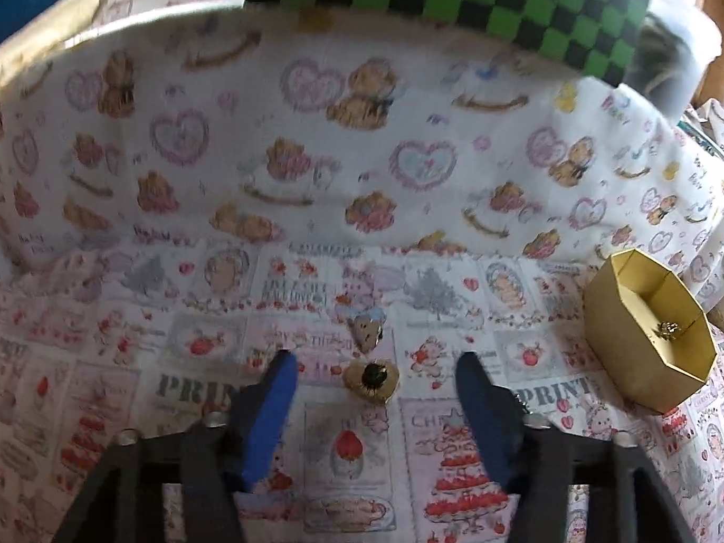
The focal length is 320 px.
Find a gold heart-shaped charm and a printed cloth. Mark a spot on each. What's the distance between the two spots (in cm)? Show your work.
Gold heart-shaped charm: pixel (373, 381), depth ~ 14.2 cm
Printed cloth: pixel (135, 333), depth ~ 13.4 cm
Gap across the image ~ 12.4 cm
Depth gap = 14.2 - 13.4 = 0.8 cm
Distance = sqrt(gap across the image**2 + depth gap**2) = sqrt(12.4**2 + 0.8**2) = 12.4 cm
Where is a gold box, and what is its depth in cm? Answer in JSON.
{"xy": [634, 293], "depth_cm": 22.0}
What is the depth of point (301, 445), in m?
0.116
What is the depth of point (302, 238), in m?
0.196
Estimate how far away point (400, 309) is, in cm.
17.6
